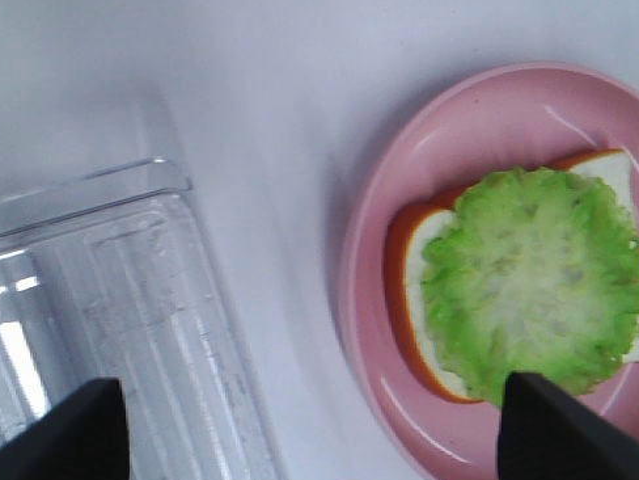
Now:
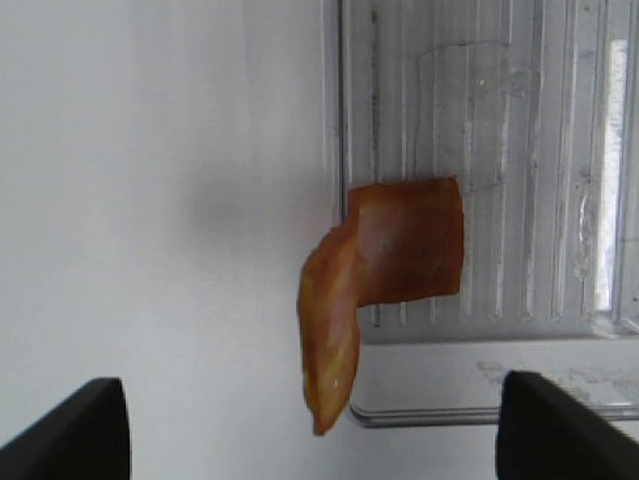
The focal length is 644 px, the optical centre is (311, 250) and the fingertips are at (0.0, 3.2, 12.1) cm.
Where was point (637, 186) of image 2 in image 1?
[210, 476]
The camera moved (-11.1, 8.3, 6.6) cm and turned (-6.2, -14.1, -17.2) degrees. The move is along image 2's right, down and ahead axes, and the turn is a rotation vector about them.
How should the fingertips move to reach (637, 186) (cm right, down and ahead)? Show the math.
In image 1: (210, 476)
Lens distortion: small
Without the rotation = (210, 476) rotated by (6.2, 14.1, 17.2) degrees = (319, 383)
Disparity in x = 319 - 637 = -318 px
Pixels from centre = 319 - 311 = 8 px
Depth = (focal length * move right - pixels from centre * move ahead) / disparity = (644 * (-11.1) - 8 * 6.6) / (-318) = (-7148.4 - 52.8) / (-318) = -7201.2 / (-318) = 22.6 cm
Right of the camera = (x - centre x) * depth / focal length = (637 - 311) * 22.6 / 644 = 11.4 cm
Down from the camera = (y - centre y) * depth / focal length = (186 - 250) * 22.6 / 644 = -2.2 cm
Offset = (right, down, depth) - fingertips = (11.4, -2.2, 22.6) - (0.0, 3.2, 12.1) = (11.4, -5.4, 10.5) cm
Would the fingertips close on that exact spot? no
